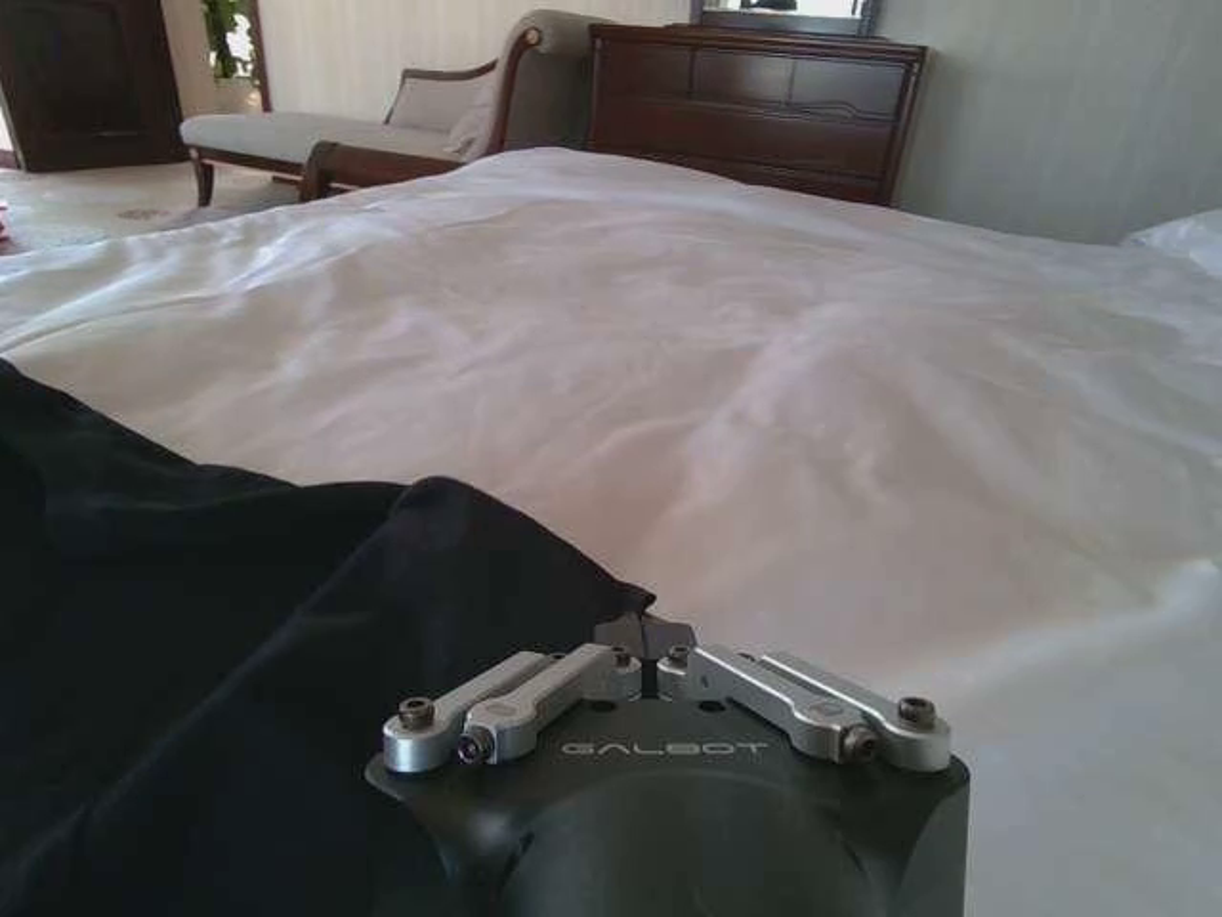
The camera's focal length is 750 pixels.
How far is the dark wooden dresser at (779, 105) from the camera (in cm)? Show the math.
Real span ≈ 110.8 cm
Edges: (596, 75), (907, 127)
Apparent span = sqrt((907 - 596)^2 + (127 - 75)^2) = 315 px
Distance = focal length * real span / apparent span = 750 * 110.8 / 315 = 263.8 cm
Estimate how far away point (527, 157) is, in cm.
125.3
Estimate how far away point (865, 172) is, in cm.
249.1
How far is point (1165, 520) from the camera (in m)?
0.382
